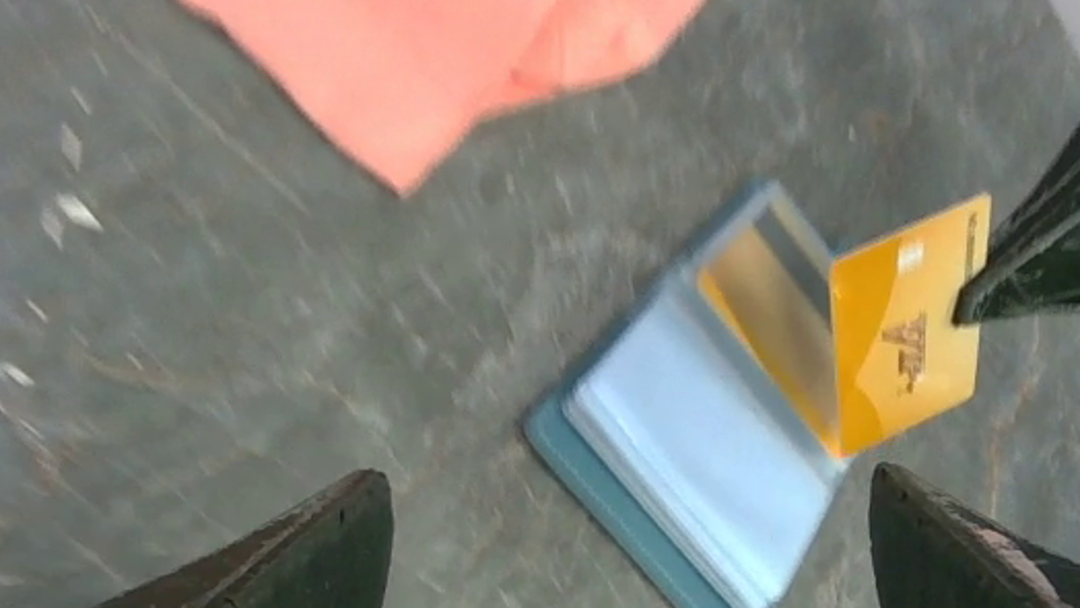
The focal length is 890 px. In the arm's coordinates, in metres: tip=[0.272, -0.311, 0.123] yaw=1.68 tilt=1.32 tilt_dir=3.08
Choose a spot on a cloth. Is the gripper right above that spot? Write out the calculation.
Cloth: pixel (433, 3)
Where the gripper would land: (397, 581)
Gap right in the picture ≈ -0.017 m (measured parallel to the ground, though from here the point appears right of the landing spot)
Gap up in the picture ≈ 0.161 m
Picture right, in the arm's axes = (cos(yaw), sin(yaw)) = (cos(1.68), sin(1.68)) = (-0.109, 0.994)
Picture up, in the arm's axes = (-sin(yaw), cos(yaw)) = (-0.994, -0.109)
Move = gap right × picture right + gap up × picture up = -0.017 × (-0.109, 0.994) + 0.161 × (-0.994, -0.109) = (-0.158, -0.034) m
Target = tip + move = (0.272, -0.311) + (-0.158, -0.034) = (0.114, -0.345) m
Length of the move = √((-0.158)² + (-0.034)²) = 0.162 m
Lined up (within 0.02 m)? 0.162 ≥ 0.02, so no
